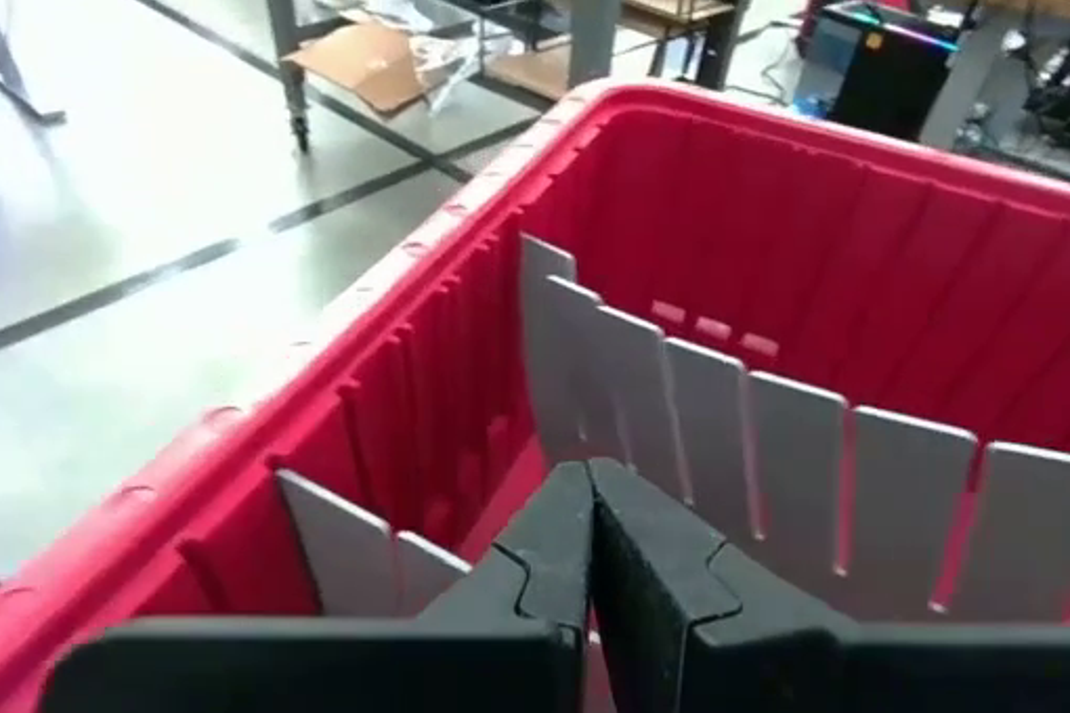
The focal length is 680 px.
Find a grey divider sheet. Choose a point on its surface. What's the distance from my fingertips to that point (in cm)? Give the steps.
Where the fingertips would meet: at (592, 493), depth ≈ 11.0 cm
Grey divider sheet: at (798, 409), depth ≈ 22.0 cm
Forward = object depth - fingertip depth = 22.0 - 11.0 = 11.0 cm
Right of the fingertips ≈ 7.7 cm
Down from the fingertips ≈ -0.7 cm
Straight-line distance = √(forward² + right² + down²) = √(11.0² + 7.7² + (-0.7)²) = 13.4 cm
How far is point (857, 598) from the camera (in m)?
0.251
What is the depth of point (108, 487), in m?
1.300
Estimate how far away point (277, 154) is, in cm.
225.3
